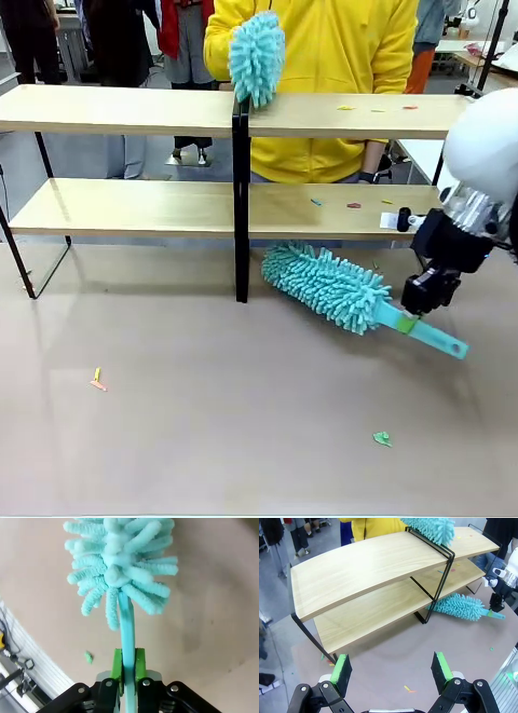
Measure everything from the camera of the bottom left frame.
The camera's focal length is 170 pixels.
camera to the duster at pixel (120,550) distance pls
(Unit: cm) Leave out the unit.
8.8
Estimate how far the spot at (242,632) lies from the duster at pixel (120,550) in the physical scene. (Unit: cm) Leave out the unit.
19.2
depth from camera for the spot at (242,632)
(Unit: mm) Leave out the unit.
188
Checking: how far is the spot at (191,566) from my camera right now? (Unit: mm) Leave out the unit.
189
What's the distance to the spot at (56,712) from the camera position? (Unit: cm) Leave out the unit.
7.9
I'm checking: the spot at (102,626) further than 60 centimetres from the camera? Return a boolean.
false
